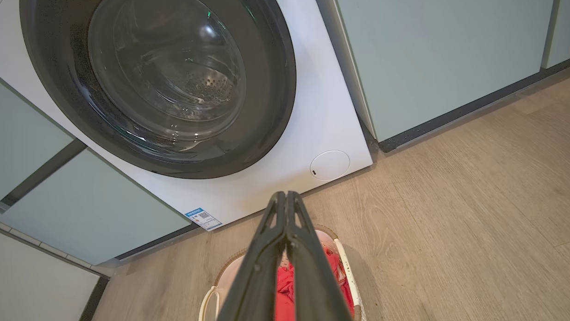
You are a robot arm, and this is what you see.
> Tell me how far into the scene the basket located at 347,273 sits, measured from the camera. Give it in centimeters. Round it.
The depth is 36 cm.
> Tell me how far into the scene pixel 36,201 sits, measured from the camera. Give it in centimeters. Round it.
The depth is 65 cm.
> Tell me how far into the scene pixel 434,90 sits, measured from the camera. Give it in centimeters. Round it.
The depth is 54 cm.
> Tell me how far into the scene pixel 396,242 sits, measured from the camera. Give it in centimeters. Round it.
The depth is 51 cm.
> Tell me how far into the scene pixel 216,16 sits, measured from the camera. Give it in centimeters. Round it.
The depth is 39 cm.
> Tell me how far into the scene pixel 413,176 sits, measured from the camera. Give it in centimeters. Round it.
The depth is 60 cm.
